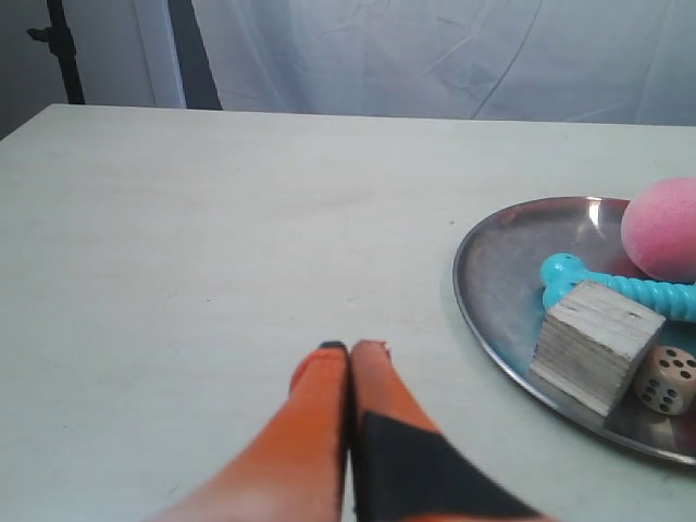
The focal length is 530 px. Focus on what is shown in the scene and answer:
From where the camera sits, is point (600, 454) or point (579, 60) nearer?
point (600, 454)

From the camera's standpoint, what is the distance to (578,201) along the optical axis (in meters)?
0.488

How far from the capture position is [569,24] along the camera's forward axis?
76.2 cm

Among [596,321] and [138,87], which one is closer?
[596,321]

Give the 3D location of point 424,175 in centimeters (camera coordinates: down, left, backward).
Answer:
(-6.5, -8.3, -56.4)

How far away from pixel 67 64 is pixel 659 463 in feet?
2.698

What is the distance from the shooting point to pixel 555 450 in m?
0.299

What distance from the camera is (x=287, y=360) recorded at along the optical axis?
1.154 feet

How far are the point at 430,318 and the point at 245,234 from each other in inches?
7.21

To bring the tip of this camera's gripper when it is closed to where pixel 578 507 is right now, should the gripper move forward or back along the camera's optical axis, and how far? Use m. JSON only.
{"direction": "forward", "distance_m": 0.153}

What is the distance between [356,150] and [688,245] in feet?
1.129

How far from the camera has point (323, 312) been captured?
1.275 ft

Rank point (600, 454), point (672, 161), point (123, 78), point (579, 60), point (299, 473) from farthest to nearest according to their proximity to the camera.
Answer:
point (123, 78) → point (579, 60) → point (672, 161) → point (600, 454) → point (299, 473)

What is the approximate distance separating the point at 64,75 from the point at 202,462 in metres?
0.678

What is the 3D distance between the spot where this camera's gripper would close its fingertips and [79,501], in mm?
230

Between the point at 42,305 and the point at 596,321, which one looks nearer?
the point at 596,321

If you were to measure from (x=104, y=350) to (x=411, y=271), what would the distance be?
229mm

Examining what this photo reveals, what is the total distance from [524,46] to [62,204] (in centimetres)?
64.5

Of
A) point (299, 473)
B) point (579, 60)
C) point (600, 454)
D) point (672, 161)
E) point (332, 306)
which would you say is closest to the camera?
point (299, 473)

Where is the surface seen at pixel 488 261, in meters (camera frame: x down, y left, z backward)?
(0.020, -0.116, -0.435)

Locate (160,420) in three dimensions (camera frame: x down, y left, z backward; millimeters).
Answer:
(106, 108, -314)

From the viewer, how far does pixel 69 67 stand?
0.769 m

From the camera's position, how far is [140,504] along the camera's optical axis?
10.76 inches

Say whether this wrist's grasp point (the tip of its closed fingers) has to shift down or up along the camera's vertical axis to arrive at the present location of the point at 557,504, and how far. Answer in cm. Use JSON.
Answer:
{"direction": "down", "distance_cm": 10.4}

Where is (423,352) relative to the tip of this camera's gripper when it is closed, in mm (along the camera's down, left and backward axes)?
(45, -50, -238)

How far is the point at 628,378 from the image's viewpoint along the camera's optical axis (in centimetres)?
30.5

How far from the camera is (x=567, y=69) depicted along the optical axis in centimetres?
79.6
